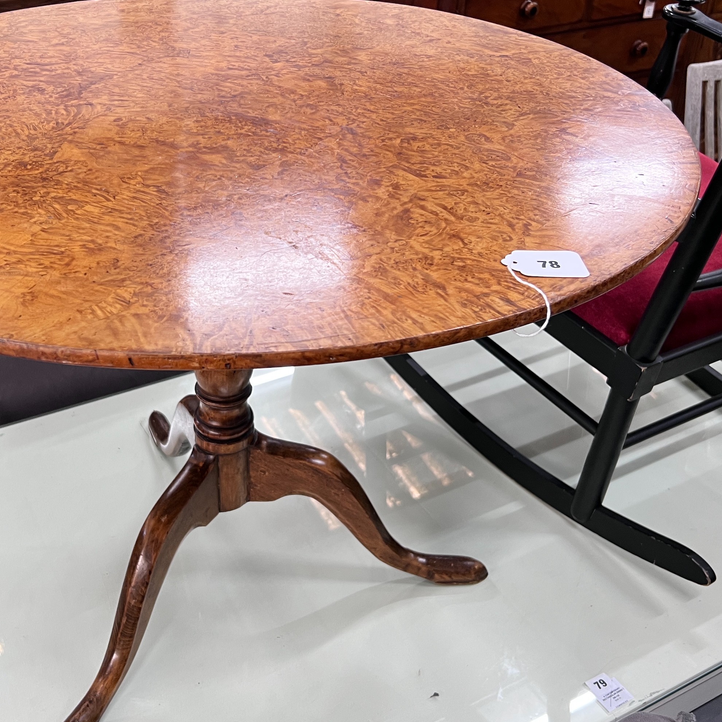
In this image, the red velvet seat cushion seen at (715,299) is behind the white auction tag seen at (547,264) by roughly 35 cm.
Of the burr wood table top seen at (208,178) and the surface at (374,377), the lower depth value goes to the burr wood table top seen at (208,178).
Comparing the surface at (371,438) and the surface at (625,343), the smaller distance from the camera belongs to the surface at (625,343).
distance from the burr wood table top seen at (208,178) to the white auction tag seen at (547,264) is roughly 38 cm
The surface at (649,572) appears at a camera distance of 162 cm.
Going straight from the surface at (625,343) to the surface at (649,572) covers 38 cm.
